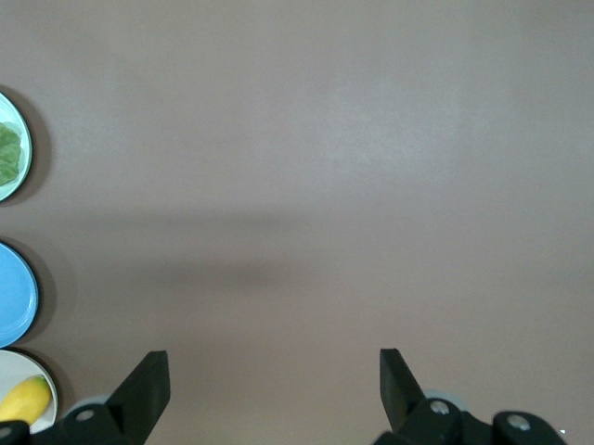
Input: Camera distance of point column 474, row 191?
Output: 570 mm
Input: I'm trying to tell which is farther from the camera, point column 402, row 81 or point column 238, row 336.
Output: point column 238, row 336
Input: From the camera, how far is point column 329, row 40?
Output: 539 mm
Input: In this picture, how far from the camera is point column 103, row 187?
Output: 584 mm
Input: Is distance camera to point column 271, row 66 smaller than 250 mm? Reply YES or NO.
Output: NO
